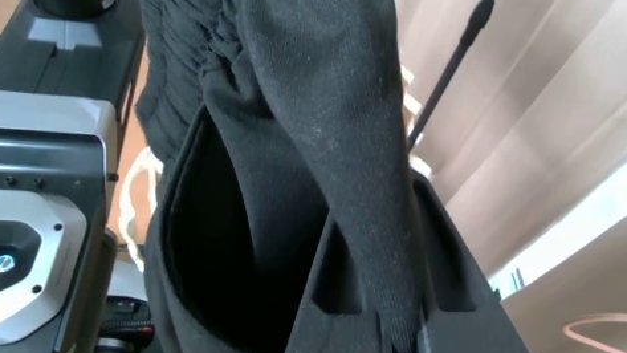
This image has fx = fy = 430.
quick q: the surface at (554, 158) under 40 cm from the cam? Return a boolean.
false
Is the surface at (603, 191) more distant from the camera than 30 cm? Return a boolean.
true
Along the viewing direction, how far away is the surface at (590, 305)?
Its depth is about 74.5 cm.
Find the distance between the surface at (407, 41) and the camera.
Approximately 173.5 cm.
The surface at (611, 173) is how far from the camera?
It's 72.1 cm away.
